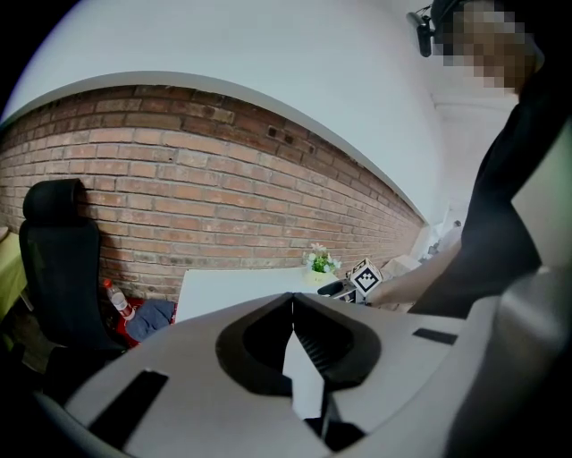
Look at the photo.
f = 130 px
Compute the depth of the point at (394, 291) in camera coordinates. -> 30.4 cm
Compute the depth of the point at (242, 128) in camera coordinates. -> 42.1 cm
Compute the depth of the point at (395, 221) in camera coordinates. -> 126.2 cm
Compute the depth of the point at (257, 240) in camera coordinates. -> 62.2 cm
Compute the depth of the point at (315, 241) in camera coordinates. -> 79.4 cm
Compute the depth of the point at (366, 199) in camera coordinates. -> 88.4 cm
